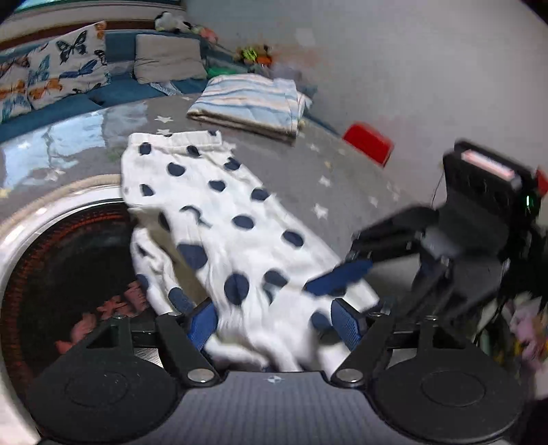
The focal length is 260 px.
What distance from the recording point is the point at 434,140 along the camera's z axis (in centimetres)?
142.9

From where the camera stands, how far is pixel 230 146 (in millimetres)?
360

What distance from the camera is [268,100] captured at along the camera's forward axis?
42.7cm

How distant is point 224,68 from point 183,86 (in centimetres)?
50.6

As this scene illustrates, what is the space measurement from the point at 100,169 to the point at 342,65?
6.204 ft

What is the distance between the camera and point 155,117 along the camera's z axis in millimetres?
355

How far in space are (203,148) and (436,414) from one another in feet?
0.96

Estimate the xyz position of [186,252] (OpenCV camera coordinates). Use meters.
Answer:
(-0.066, 0.009, 0.182)

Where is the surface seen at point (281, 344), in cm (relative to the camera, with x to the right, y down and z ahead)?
(0.4, 6.9, 15.8)

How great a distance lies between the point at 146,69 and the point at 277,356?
2029mm

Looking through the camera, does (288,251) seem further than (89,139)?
No

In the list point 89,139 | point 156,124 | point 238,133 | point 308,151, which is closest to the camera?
point 89,139

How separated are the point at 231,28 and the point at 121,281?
2586 mm

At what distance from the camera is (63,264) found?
152 mm

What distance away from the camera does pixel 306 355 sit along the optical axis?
0.16 m

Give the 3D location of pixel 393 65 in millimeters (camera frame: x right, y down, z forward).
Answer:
(822, -1219, 1312)

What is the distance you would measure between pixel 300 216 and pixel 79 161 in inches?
11.19

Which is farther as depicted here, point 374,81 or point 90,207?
point 374,81

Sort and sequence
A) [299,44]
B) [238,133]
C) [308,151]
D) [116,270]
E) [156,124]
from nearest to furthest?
[116,270] → [156,124] → [238,133] → [308,151] → [299,44]

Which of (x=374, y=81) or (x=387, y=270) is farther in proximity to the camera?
(x=374, y=81)

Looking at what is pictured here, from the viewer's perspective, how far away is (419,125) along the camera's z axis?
1.44 meters

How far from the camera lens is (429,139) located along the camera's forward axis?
144.5cm

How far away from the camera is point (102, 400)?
0.122ft
